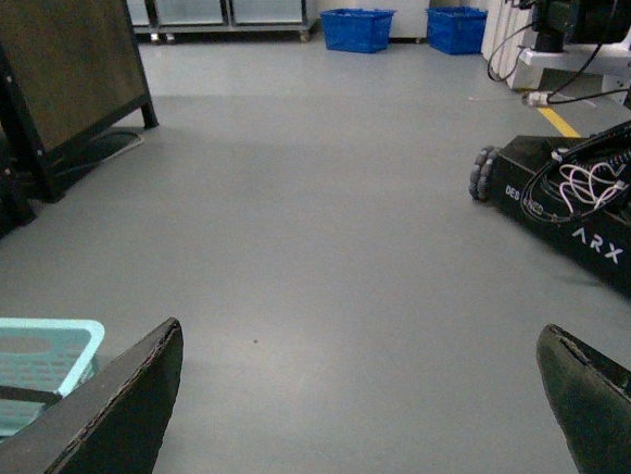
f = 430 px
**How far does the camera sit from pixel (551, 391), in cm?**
Maybe 9.4 cm.

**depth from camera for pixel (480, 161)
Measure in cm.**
That's 112.1 cm.

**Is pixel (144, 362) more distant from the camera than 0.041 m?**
Yep

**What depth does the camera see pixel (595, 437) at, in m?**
I'd say 0.080 m.

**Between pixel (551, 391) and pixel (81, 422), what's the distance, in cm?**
Somewhere around 9.3 cm.

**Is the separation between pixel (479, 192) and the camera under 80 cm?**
Nope

